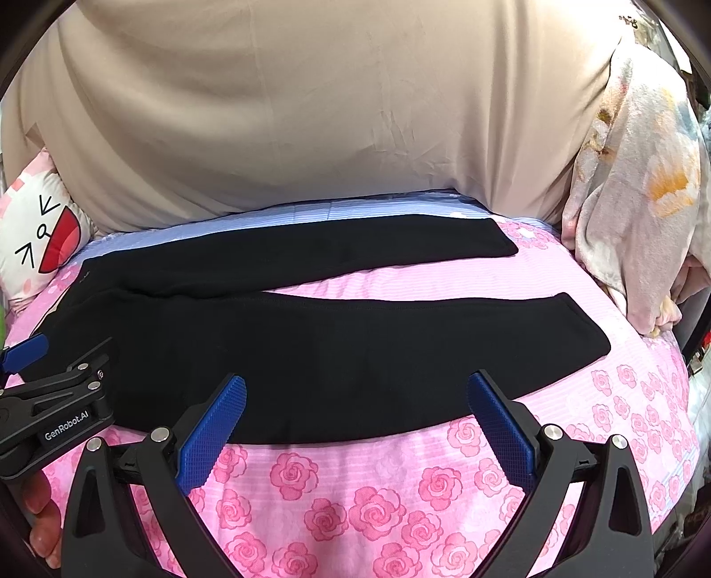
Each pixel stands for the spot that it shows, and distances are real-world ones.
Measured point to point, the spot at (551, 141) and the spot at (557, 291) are 33.1 centimetres apart.
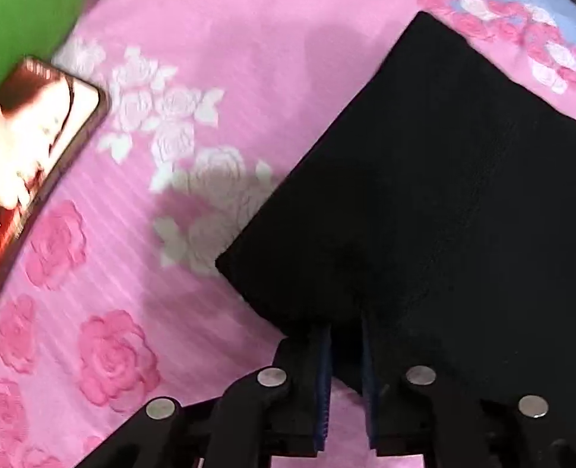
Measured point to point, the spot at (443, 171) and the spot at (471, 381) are 8.6 centimetres apart.
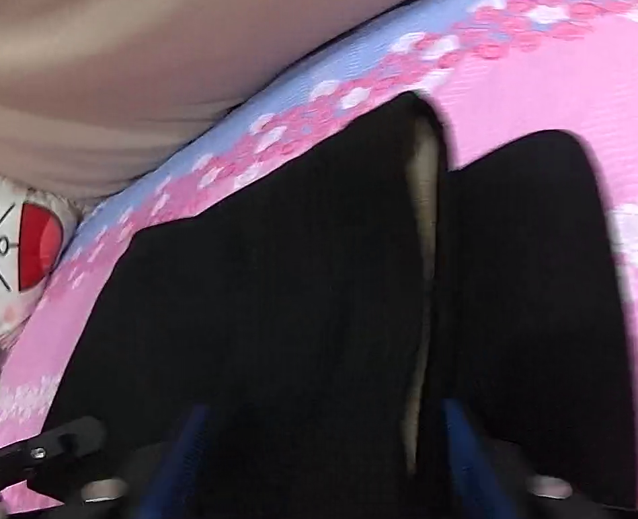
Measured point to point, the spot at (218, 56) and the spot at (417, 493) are 47.3 centimetres apart.
